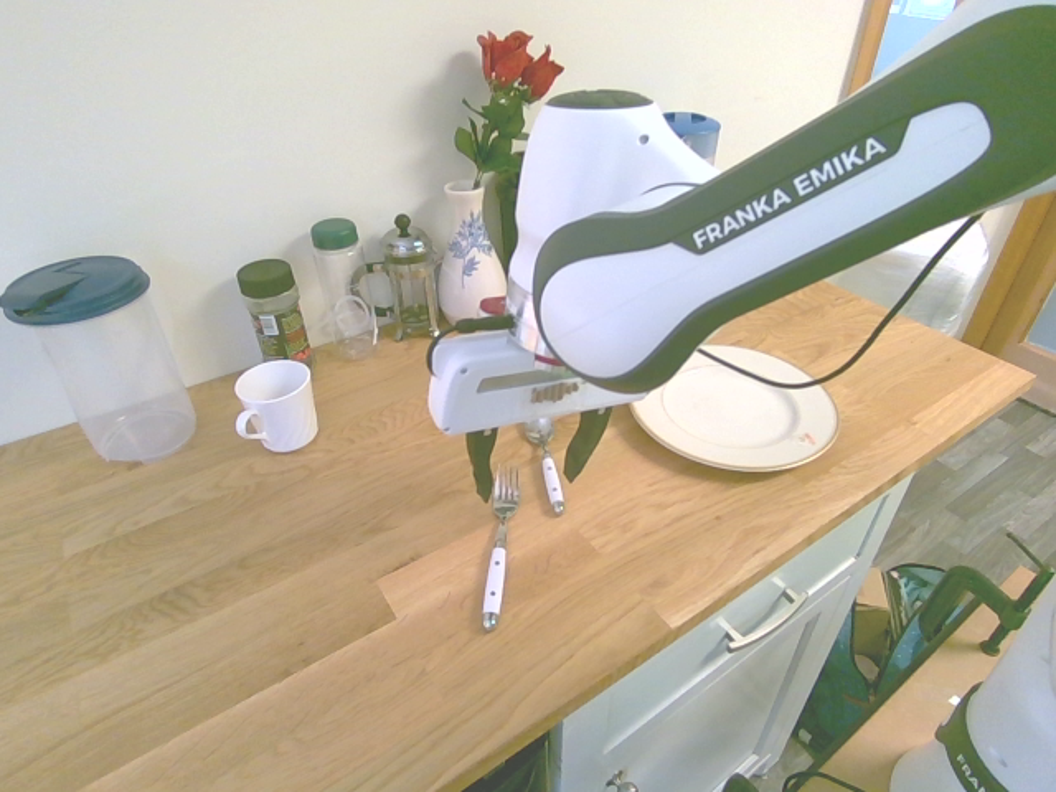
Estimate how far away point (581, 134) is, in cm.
39.1
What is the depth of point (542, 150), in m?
0.41
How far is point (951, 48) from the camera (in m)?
0.23
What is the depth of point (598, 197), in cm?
41.0
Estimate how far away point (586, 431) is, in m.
0.59
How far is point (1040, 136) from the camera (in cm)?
23.0
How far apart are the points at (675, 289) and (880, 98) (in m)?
0.11
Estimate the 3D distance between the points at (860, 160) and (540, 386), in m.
0.31
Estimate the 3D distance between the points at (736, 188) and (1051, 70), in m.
0.11
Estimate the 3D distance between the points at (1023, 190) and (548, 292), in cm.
20.6
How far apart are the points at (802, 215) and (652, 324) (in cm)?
8.2
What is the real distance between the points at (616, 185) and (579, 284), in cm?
11.1
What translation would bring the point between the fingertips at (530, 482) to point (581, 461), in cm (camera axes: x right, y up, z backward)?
4.8, 2.1, 0.7
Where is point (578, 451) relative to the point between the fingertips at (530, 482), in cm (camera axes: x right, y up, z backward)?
4.5, 3.1, 1.4
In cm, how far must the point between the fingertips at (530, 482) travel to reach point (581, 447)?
6.2
